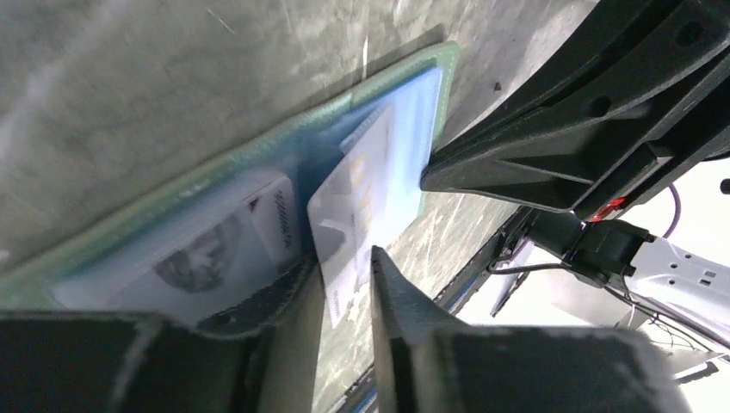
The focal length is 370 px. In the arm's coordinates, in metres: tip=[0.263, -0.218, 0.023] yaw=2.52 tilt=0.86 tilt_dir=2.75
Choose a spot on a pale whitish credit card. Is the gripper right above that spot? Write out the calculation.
Pale whitish credit card: at (181, 275)
Spot straight below the gripper: (346, 250)
Offset right in the picture ≈ -0.057 m
Offset up in the picture ≈ 0.030 m (measured in the arm's xy plane; from this camera angle, the point appears below the landing spot)
Picture right, in the arm's axes = (cos(yaw), sin(yaw)) = (cos(2.52), sin(2.52)) = (-0.813, 0.582)
Picture up, in the arm's axes = (-sin(yaw), cos(yaw)) = (-0.582, -0.813)
Move = offset right × picture right + offset up × picture up = -0.057 × (-0.813, 0.582) + 0.030 × (-0.582, -0.813) = (0.029, -0.058) m
Target = tip + move = (0.263, -0.218) + (0.029, -0.058) = (0.292, -0.276) m
Distance to move = √(0.029² + (-0.058)²) = 0.065 m
Lined up (within 0.02 m)? 0.065 ≥ 0.02, so no
